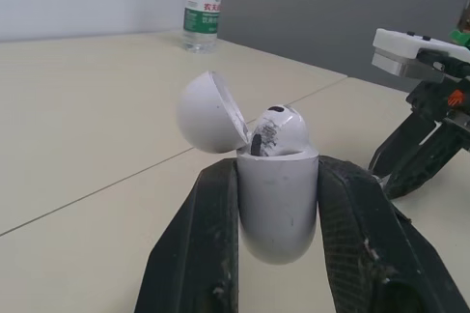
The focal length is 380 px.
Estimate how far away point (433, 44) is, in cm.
23.4
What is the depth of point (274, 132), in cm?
8.8
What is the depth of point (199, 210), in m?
0.071
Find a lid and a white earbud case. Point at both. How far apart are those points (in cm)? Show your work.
Lid: at (211, 112), depth ≈ 8.9 cm
White earbud case: at (274, 207), depth ≈ 8.7 cm
Offset in the image plane ≈ 2.6 cm
Depth offset = 8.9 - 8.7 = 0.2 cm
Straight-line distance = √(offset in the image plane² + depth offset²) = √(2.6² + 0.2²) = 2.6 cm
